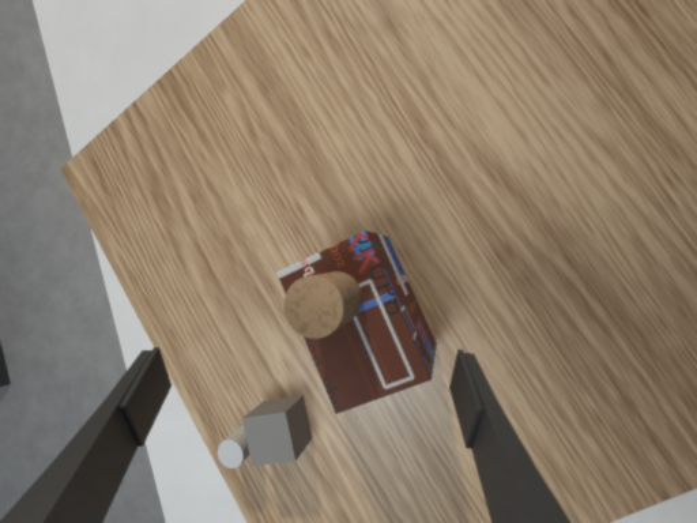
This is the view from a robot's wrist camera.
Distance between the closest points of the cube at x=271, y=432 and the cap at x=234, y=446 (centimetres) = 0.7
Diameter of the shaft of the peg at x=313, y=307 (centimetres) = 2.3
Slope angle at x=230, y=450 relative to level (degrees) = 1
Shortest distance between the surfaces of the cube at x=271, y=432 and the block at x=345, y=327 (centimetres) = 4.6
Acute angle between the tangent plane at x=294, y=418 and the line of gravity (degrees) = 0
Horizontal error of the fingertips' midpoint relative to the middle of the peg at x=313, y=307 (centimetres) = 1.7
